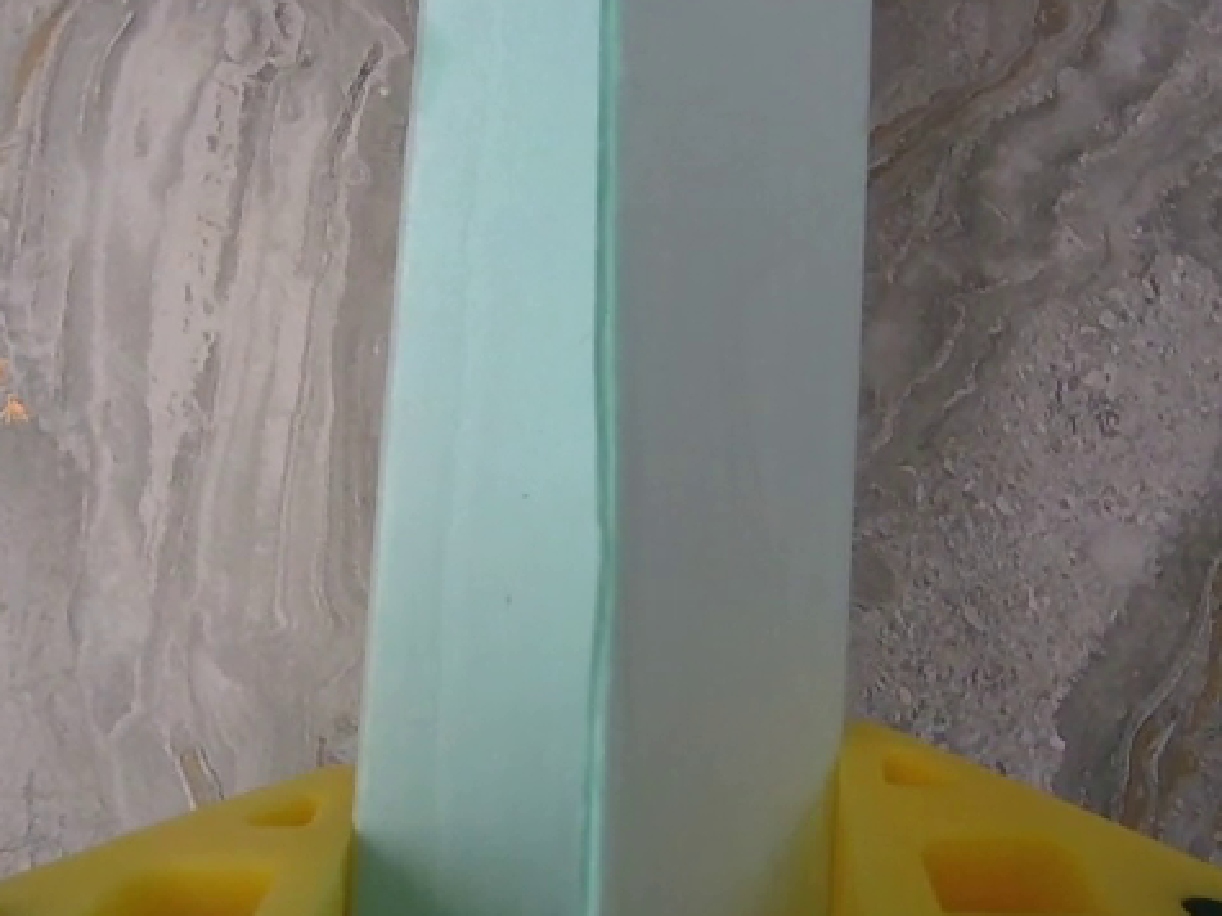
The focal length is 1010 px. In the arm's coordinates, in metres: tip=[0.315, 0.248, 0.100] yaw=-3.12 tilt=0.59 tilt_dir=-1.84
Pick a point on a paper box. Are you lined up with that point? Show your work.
Paper box: pixel (616, 312)
Going straight down, the gripper lands at: (578, 795)
Gap right in the image ~ -0.001 m
Gap up in the image ~ 0.040 m
Image right, in the arm's axes = (cos(yaw), sin(yaw)) = (cos(-3.12), sin(-3.12)) = (-1.000, -0.022)
Image up, in the arm's axes = (-sin(yaw), cos(yaw)) = (0.022, -1.000)
Move = gap right * image right + gap up * image up = -0.001 * (-1.000, -0.022) + 0.040 * (0.022, -1.000) = (0.002, -0.040) m
New position = tip + move = (0.315, 0.248) + (0.002, -0.040) = (0.317, 0.208) m
Distance to move = sqrt(0.002**2 + (-0.040)**2) = 0.040 m
Lined up (within 0.02 m)? 0.040 >= 0.02, so no
